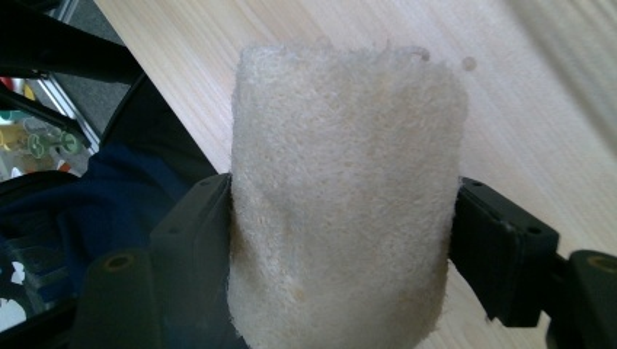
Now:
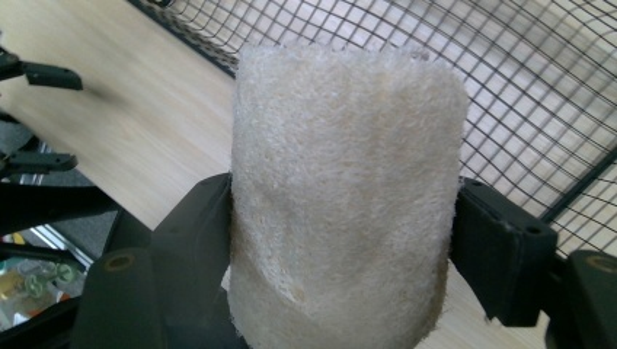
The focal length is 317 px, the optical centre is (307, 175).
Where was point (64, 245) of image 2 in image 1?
[73, 113]
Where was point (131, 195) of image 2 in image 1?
[155, 48]
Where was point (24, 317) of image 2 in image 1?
[21, 173]
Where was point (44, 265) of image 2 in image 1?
[50, 128]
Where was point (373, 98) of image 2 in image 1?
moved
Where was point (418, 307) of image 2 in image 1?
moved
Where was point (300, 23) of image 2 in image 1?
out of view
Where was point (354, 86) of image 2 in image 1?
moved
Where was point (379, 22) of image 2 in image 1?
out of view
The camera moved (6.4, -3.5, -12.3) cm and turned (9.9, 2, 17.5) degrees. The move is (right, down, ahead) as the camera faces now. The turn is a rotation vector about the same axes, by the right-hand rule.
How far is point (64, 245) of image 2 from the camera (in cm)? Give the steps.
Same point in image 1: (73, 113)
Lens distortion: small
Corrected for the turn = (73, 113) rotated by (-9.9, -2, -17.5) degrees = (56, 243)
Disparity in x = 56 - 64 = -8 px, too small to triangulate
Estimated depth: about 132.8 cm
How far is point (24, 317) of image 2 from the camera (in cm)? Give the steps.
Same point in image 1: (21, 173)
Lens distortion: small
Corrected for the turn = (21, 173) rotated by (-9.9, -2, -17.5) degrees = (11, 323)
Disparity in x = 11 - 24 = -13 px
Pixels from centre = 11 - 307 = -296 px
Depth = (focal length * move right - pixels from centre * move ahead) / disparity = (317 * 6.4 - (-296) * (-12.3)) / (-13) = (2028.8 - 3640.8) / (-13) = -1612 / (-13) = 124.0 cm
